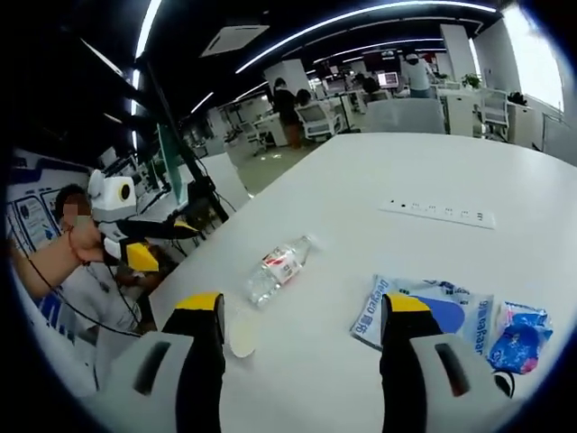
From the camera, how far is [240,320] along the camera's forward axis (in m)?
0.30

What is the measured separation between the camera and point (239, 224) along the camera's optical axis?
0.58m

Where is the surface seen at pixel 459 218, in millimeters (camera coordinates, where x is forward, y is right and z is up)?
(298, 343, -18)

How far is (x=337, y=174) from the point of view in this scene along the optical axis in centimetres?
63.0

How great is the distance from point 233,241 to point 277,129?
12.994 feet

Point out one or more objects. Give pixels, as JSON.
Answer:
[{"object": "blue packet", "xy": [447, 315]}]

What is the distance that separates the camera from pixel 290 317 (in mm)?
279

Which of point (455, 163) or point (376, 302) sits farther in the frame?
point (455, 163)

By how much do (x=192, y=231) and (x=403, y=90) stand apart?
11.108 ft

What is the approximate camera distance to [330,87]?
290.9 cm

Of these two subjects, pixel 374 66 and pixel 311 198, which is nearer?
pixel 311 198

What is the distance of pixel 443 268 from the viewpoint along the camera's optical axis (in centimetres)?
24.1

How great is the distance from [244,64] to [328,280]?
18.004 ft

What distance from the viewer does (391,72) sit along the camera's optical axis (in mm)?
2192

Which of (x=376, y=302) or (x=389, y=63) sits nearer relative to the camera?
(x=376, y=302)

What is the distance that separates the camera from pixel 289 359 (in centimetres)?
21.7

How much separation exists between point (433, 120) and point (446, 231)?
2.557 feet

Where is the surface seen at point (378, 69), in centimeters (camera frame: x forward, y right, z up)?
(227.5, 129.8, 229.6)
